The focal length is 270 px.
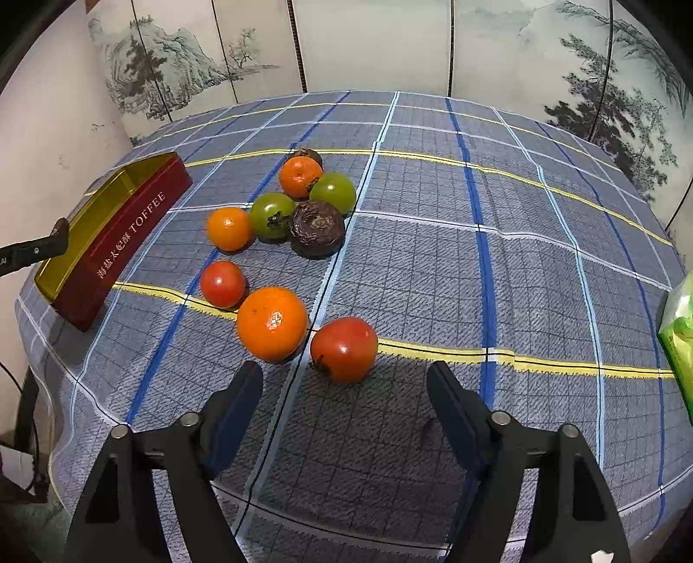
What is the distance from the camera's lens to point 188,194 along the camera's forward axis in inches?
10.54

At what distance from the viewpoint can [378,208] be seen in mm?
211

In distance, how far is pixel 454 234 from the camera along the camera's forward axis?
0.616 feet

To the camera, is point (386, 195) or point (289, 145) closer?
point (386, 195)

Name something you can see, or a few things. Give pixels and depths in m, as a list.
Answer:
- red tomato [344, 349]: 0.119 m
- orange [272, 323]: 0.125 m

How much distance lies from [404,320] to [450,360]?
0.036 metres

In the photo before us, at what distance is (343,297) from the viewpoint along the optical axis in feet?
0.542

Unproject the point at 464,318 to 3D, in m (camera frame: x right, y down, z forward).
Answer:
(0.072, 0.015, 0.149)

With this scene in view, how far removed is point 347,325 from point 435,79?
34.94 inches

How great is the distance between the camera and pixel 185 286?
0.600ft

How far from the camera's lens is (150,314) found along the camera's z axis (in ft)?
0.561

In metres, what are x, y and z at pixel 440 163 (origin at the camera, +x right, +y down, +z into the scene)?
(0.102, -0.139, 0.248)

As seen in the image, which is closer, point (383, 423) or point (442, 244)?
point (383, 423)

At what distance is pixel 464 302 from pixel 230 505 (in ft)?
0.597

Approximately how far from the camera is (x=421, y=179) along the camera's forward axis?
0.232 metres

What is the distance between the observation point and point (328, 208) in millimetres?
175

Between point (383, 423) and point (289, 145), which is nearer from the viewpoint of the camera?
point (383, 423)
